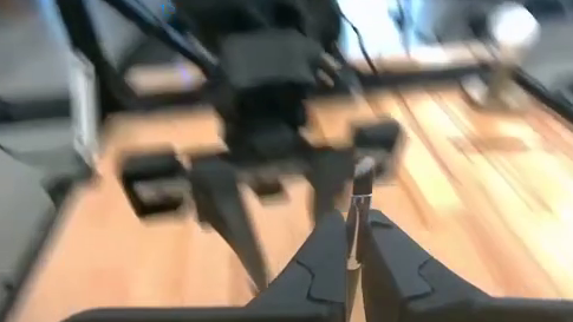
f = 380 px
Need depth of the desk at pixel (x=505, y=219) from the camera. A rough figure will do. Approx. 16 inches
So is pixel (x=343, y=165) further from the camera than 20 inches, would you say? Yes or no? No
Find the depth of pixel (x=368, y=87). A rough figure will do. Approx. 27 inches
